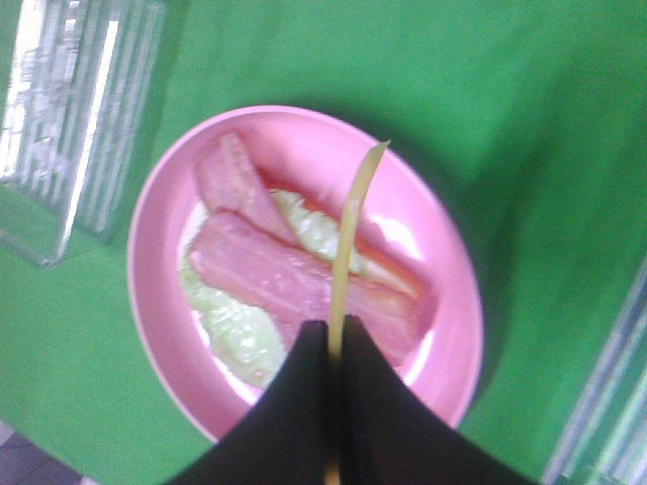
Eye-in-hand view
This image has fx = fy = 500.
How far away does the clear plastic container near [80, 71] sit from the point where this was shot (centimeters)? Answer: About 34.2 centimetres.
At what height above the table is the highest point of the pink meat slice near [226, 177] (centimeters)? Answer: About 3.3 centimetres.
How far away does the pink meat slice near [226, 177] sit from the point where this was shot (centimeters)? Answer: About 27.8 centimetres.
